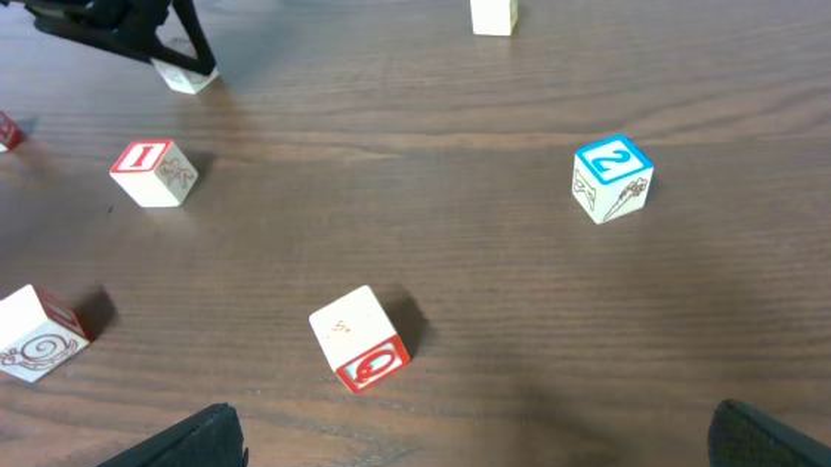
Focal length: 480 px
### If someone wants to set a spoon beside the block at (357, 334) on the same side as the gripper, which side, right or left, in the camera's view should they use?
right

### Which way, leftward or rightward in the camera's view, must the white cube at (612, 175) be slid to knock into the block at (357, 334)?
leftward

### If the photo were rotated 90 degrees clockwise, which would be further left: the block at (357, 334) or the white cube at (612, 175)?
the block

### Would rotating the camera to the right push the swirl drawing at (48, 349) further from the centre of view?
yes

### If the swirl drawing at (48, 349) were pushed straight away from the white cube at (612, 175), which way would it move from the camera's view, left or right?
left

